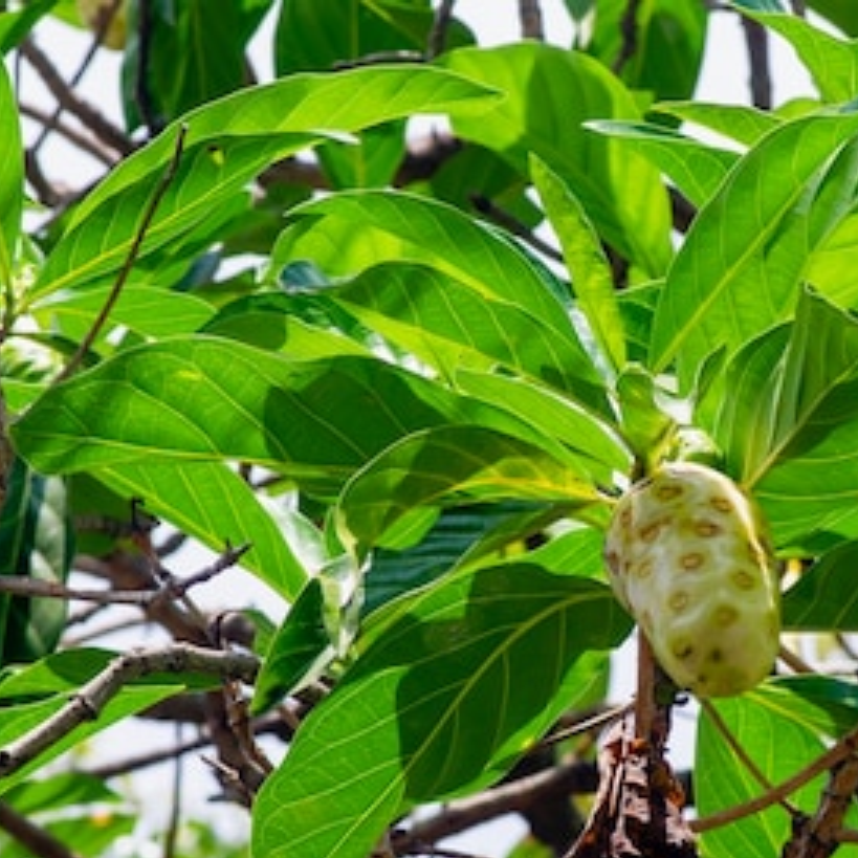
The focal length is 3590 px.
[request] Camera-to-glossy green leaf at pixel (x=231, y=161) range?
[reply] 5.0 feet
[request] Guess how far the green leaf at pixel (x=243, y=419) is from the lens.
[reply] 4.2 feet
[request] the depth at point (x=83, y=275)?
[reply] 5.1 feet
[request] Camera-to-unripe noni fruit at pixel (x=696, y=579) range?
[reply] 3.9 feet
[request] How far off is point (x=664, y=535) from whoever took this picture?
[reply] 3.9 feet
[request] From this vantage point, how far off is point (x=375, y=790)?
[reply] 4.4 feet
